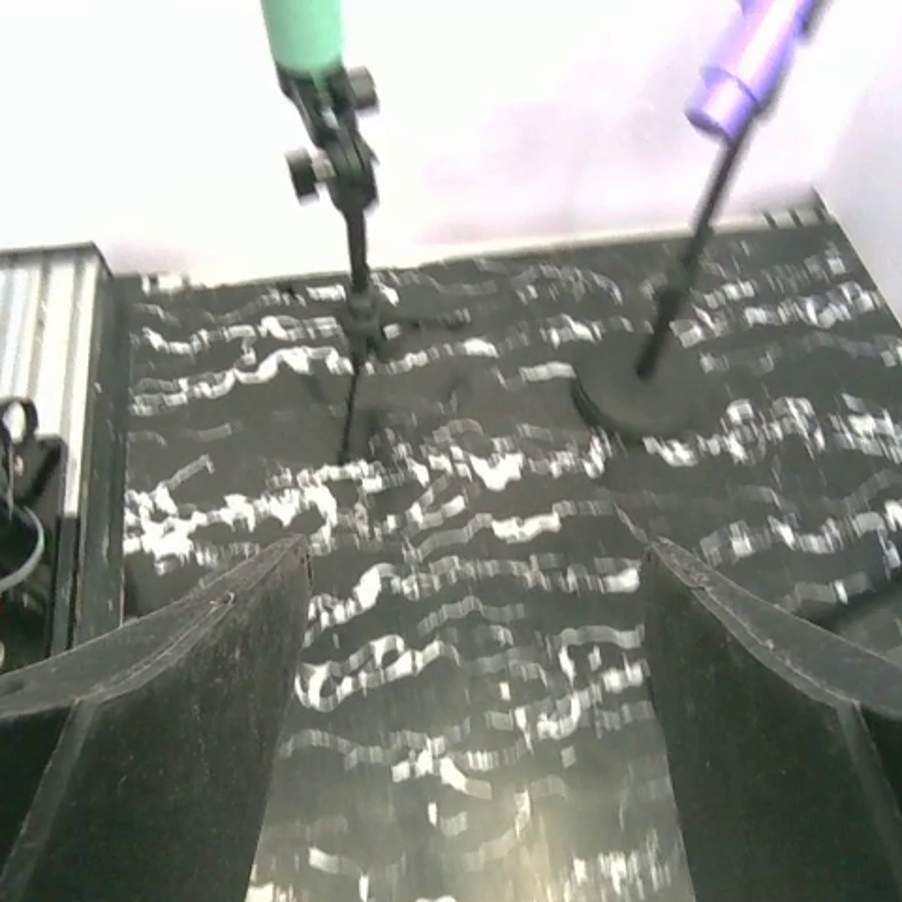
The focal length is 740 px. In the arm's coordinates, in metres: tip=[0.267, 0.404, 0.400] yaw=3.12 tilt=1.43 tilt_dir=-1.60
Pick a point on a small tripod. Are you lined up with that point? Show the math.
Small tripod: pixel (331, 104)
Where the gripper would land, going straight down: (444, 810)
Offset right in the image ~ -0.058 m
Offset up in the image ~ 0.222 m
Image right, in the arm's axes = (cos(yaw), sin(yaw)) = (cos(3.12), sin(3.12)) = (-1.000, 0.022)
Image up, in the arm's axes = (-sin(yaw), cos(yaw)) = (-0.022, -1.000)
Move = offset right * image right + offset up * image up = -0.058 * (-1.000, 0.022) + 0.222 * (-0.022, -1.000) = (0.053, -0.223) m
Goal = tip + move = (0.267, 0.404) + (0.053, -0.223) = (0.320, 0.181) m
Distance to move = sqrt(0.053**2 + (-0.223)**2) = 0.229 m
Lined up (within 0.02 m)? 0.229 >= 0.02, so no
